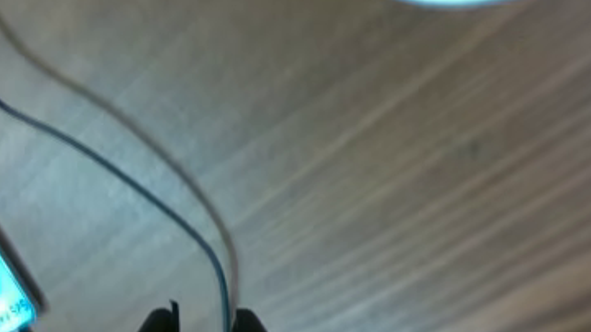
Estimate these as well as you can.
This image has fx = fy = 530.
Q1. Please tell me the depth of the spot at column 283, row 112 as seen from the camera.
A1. about 27.2 cm

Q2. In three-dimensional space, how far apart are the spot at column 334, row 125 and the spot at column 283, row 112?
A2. about 2.6 cm

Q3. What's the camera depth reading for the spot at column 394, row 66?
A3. about 25.4 cm

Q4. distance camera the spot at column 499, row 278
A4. about 27.2 cm

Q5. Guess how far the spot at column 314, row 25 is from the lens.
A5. about 25.6 cm

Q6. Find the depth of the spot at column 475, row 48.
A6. about 24.4 cm

